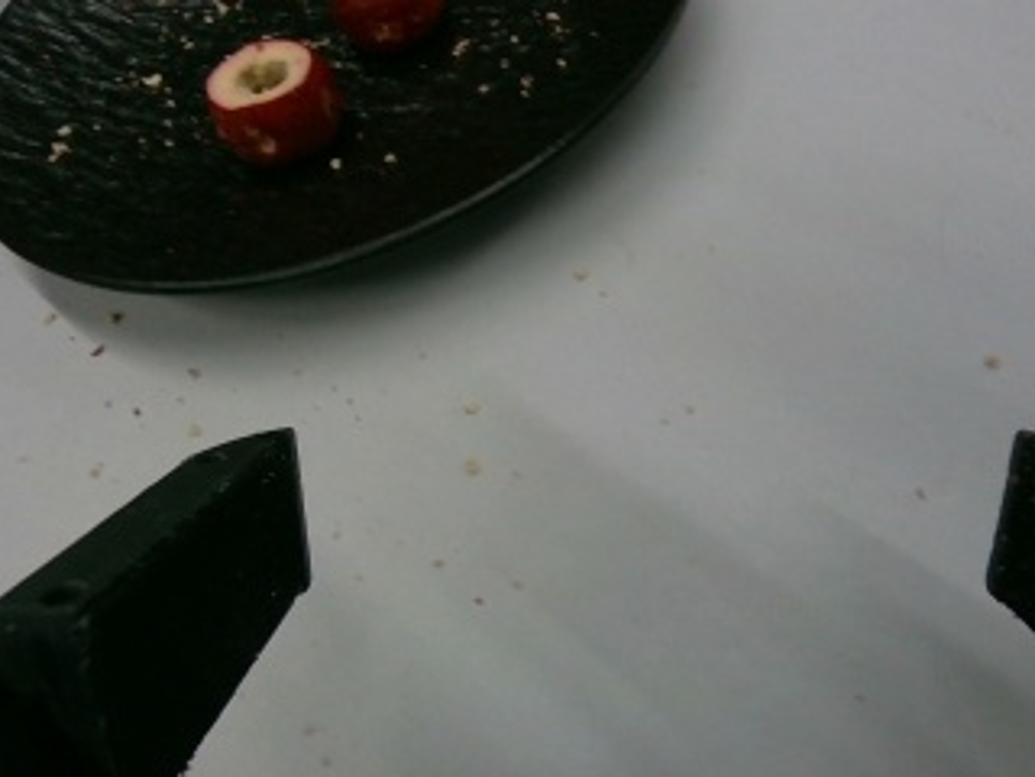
Q: If this photo were printed and then turned round through a half circle, which side would the fruit at pixel (273, 98) be on, left or right?
a. right b. left
A: a
Q: Which direction, right or left, would you tug the fruit at pixel (273, 98) to get it nearer the middle of the image?
a. left b. right
A: b
